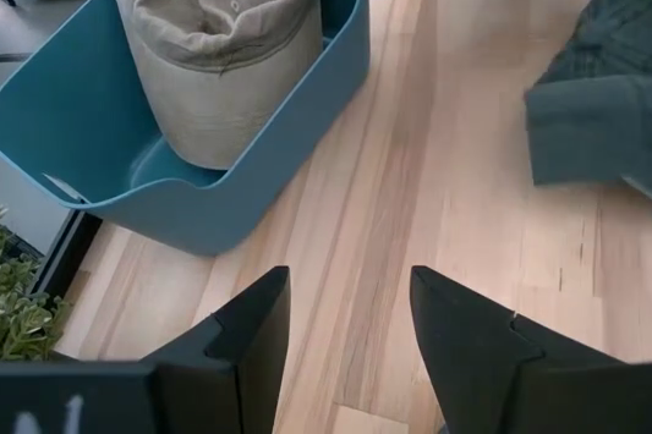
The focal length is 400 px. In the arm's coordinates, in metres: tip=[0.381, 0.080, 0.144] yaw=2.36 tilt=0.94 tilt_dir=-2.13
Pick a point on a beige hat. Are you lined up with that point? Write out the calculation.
Beige hat: pixel (224, 47)
Going straight down, the gripper lands at: (407, 380)
Error right in the picture ≈ -0.078 m
Error up in the picture ≈ 0.176 m
Picture right, in the arm's axes = (cos(yaw), sin(yaw)) = (cos(2.36), sin(2.36)) = (-0.710, 0.704)
Picture up, in the arm's axes = (-sin(yaw), cos(yaw)) = (-0.704, -0.710)
Move = error right × picture right + error up × picture up = -0.078 × (-0.710, 0.704) + 0.176 × (-0.704, -0.710) = (-0.069, -0.180) m
New position = tip + move = (0.381, 0.080) + (-0.069, -0.180) = (0.312, -0.100) m
Length of the move = √((-0.069)² + (-0.180)²) = 0.193 m
Lined up (within 0.02 m)? 0.193 ≥ 0.02, so no
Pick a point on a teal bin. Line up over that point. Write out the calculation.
Teal bin: pixel (72, 130)
Going straight down, the gripper lands at: (407, 380)
Error right in the picture ≈ -0.231 m
Error up in the picture ≈ 0.183 m
Picture right, in the arm's axes = (cos(yaw), sin(yaw)) = (cos(2.36), sin(2.36)) = (-0.710, 0.704)
Picture up, in the arm's axes = (-sin(yaw), cos(yaw)) = (-0.704, -0.710)
Move = error right × picture right + error up × picture up = -0.231 × (-0.710, 0.704) + 0.183 × (-0.704, -0.710) = (0.035, -0.293) m
New position = tip + move = (0.381, 0.080) + (0.035, -0.293) = (0.416, -0.213) m
Length of the move = √(0.035² + (-0.293)²) = 0.295 m
Lined up before the move (within 0.02 m)? 0.295 ≥ 0.02, so no
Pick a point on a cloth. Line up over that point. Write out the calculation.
Cloth: pixel (615, 97)
Going straight down, the gripper lands at: (407, 380)
Error right in the picture ≈ 0.141 m
Error up in the picture ≈ 0.139 m
Picture right, in the arm's axes = (cos(yaw), sin(yaw)) = (cos(2.36), sin(2.36)) = (-0.710, 0.704)
Picture up, in the arm's axes = (-sin(yaw), cos(yaw)) = (-0.704, -0.710)
Move = error right × picture right + error up × picture up = 0.141 × (-0.710, 0.704) + 0.139 × (-0.704, -0.710) = (-0.198, 0.001) m
New position = tip + move = (0.381, 0.080) + (-0.198, 0.001) = (0.183, 0.081) m
Length of the move = √((-0.198)² + 0.001²) = 0.198 m
Lined up before the move (within 0.02 m)? 0.198 ≥ 0.02, so no
